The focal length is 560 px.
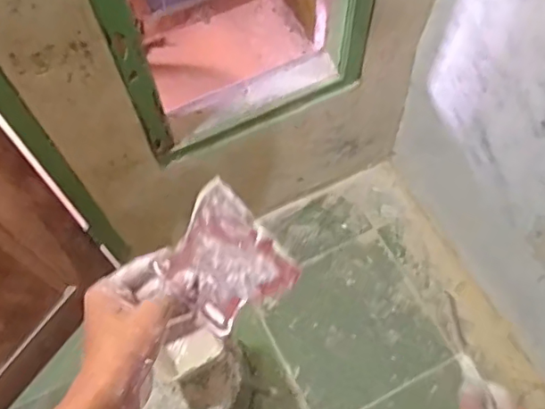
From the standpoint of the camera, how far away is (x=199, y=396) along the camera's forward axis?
3.237ft

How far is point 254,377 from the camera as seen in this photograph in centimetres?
139.5

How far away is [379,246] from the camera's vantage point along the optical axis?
1.59m

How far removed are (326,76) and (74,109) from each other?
21.54 inches

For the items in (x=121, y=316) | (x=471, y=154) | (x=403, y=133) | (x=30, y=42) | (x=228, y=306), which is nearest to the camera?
(x=121, y=316)

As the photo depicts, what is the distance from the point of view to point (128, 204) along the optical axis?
1.22 meters

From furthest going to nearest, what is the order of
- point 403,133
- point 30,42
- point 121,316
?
point 403,133 > point 30,42 > point 121,316

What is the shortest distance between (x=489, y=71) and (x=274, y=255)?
77.3cm

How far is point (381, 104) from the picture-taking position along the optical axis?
1.40 metres

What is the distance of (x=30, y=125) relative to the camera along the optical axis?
899mm

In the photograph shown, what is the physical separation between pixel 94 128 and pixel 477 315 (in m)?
1.08

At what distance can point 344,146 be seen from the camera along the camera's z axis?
150.0cm

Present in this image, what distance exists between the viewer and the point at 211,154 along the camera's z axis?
1234 mm

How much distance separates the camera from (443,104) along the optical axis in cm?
128.7

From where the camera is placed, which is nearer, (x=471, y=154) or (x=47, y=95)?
(x=47, y=95)

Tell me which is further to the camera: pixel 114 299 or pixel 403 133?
pixel 403 133

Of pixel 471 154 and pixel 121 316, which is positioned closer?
pixel 121 316

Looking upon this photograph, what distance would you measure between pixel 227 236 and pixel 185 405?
0.57m

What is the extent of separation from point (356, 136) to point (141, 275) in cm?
108.1

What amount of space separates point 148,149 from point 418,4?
1.986 feet

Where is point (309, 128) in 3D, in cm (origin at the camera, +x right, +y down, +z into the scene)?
(8.7, -17.7, 131.2)

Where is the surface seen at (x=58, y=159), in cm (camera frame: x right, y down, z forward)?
(-38.0, -8.0, 100.1)

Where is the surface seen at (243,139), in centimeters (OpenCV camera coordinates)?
(-6.5, -14.3, 124.6)
